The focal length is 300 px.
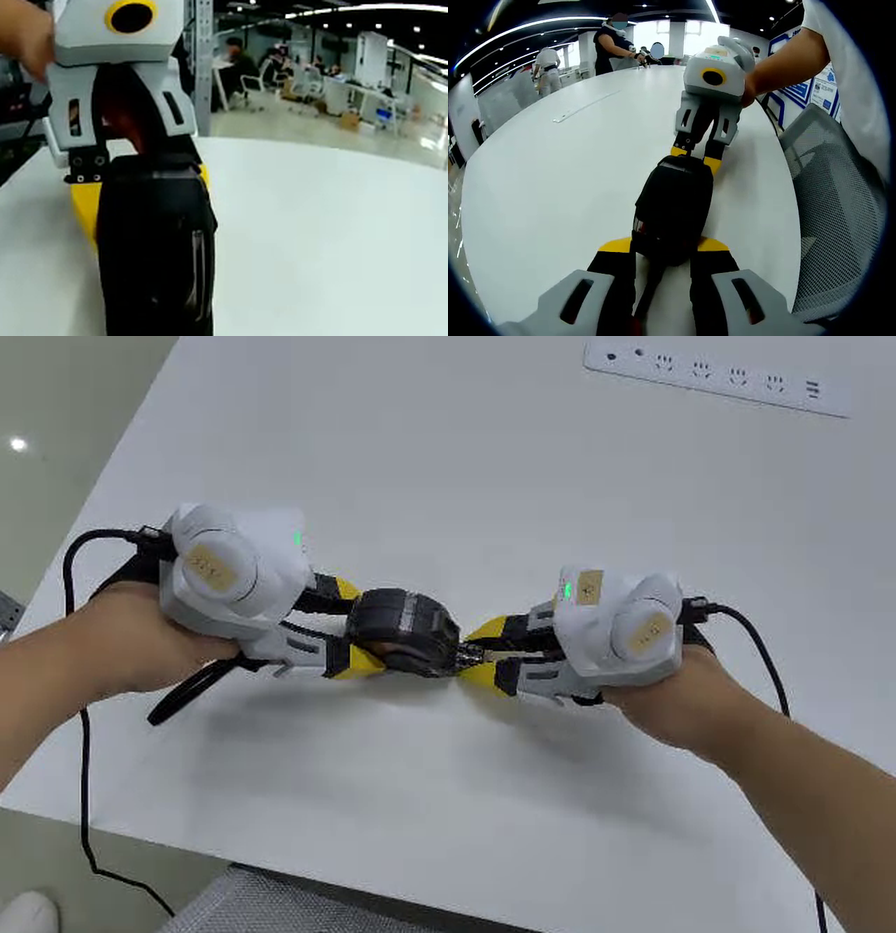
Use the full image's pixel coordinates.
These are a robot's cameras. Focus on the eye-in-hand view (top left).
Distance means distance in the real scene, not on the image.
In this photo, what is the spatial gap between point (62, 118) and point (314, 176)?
312 millimetres

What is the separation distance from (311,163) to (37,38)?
1.248 feet

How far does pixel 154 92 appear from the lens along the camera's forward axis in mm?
203

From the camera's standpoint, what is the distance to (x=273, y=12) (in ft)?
17.047

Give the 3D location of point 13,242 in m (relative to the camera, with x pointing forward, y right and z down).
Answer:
(0.202, -0.177, 0.056)

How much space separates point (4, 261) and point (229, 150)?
0.340 meters

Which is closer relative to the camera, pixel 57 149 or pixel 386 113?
pixel 57 149

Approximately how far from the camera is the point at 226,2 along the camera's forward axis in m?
4.998

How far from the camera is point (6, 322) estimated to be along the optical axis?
0.418 ft

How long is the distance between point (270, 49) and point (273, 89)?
0.931 m

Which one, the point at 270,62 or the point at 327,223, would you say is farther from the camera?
the point at 270,62

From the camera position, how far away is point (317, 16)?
16.954 feet

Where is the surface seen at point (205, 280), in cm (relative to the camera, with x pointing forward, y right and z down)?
(10.9, -0.6, 4.3)

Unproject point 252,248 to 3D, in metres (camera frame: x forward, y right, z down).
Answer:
(0.229, 0.023, 0.063)

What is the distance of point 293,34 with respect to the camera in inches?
209.00

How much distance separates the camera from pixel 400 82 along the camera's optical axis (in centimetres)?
460.9

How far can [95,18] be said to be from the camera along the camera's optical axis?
138 mm

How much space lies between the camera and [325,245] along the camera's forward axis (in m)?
0.245

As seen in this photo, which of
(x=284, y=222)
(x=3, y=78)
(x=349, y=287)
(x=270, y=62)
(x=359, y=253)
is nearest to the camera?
(x=349, y=287)

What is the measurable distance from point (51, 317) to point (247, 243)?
15.8 cm

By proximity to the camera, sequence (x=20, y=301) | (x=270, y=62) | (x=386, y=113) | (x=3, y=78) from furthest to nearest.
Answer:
1. (x=270, y=62)
2. (x=386, y=113)
3. (x=3, y=78)
4. (x=20, y=301)

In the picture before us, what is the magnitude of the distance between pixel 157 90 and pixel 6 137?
983 mm

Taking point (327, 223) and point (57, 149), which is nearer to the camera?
point (57, 149)
